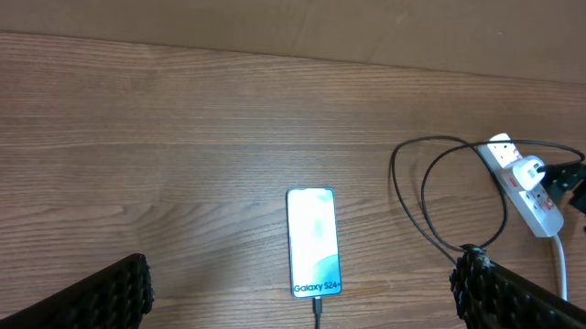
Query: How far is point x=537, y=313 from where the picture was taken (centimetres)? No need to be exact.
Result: That's 7 cm.
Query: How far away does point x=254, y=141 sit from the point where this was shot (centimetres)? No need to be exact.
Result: Close to 47 cm.
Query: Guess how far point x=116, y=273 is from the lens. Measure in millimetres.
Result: Close to 75 mm.
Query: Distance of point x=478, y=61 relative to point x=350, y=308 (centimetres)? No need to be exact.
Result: Somewhere around 52 cm.
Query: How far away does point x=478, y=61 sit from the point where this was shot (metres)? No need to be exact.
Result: That's 0.58 m.
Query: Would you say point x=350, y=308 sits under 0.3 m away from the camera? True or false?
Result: false
